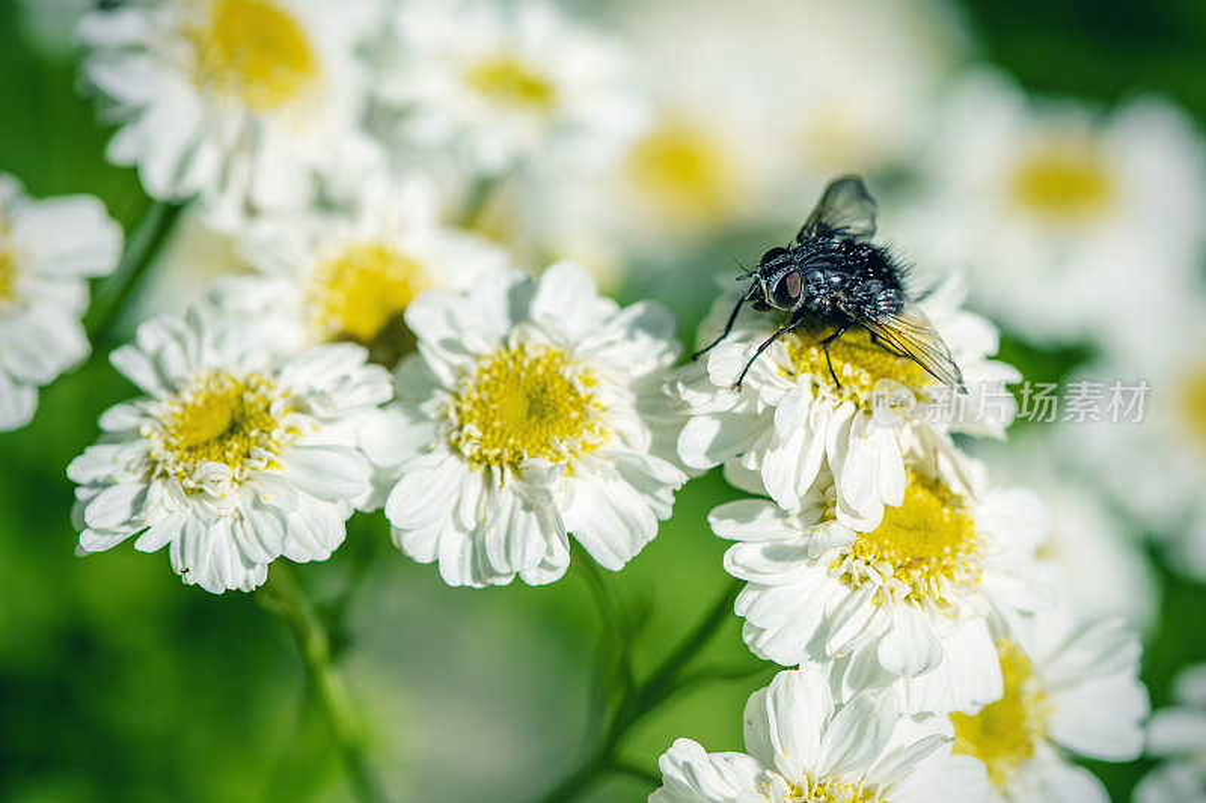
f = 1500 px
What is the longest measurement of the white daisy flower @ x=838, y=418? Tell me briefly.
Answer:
About 1.7 centimetres, I think.
